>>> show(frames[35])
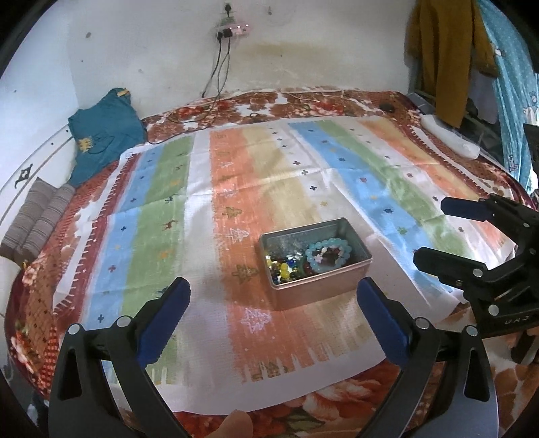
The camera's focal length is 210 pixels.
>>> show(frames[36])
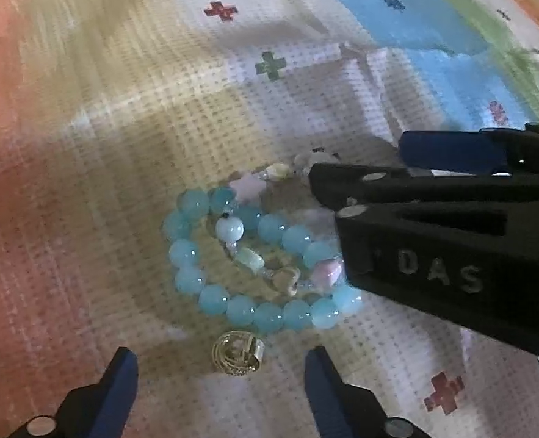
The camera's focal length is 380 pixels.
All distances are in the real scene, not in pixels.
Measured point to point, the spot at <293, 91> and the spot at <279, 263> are 3 inches apart.
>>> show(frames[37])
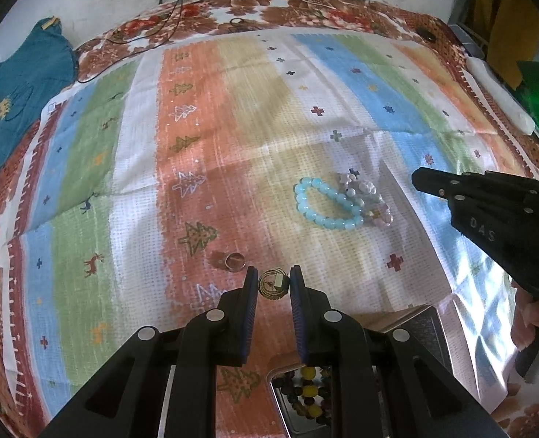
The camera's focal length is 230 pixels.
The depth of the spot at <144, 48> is 16 inches.
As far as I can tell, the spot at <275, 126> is 11 inches from the camera.
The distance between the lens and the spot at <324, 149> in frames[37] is 10 inches.
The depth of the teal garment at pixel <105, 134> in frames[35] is 26 inches.
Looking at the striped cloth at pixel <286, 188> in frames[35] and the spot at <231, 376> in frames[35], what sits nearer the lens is the spot at <231, 376> in frames[35].
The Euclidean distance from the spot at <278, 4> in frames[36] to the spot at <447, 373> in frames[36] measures 9 inches.
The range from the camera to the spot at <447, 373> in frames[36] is 5 inches.
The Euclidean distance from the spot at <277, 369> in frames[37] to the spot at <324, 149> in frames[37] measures 9 inches.
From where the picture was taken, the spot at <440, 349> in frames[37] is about 5 inches away.
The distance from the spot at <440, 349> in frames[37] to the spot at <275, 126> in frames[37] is 12 inches.
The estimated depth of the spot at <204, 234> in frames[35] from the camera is 15 inches.
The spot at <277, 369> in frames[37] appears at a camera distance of 5 inches.
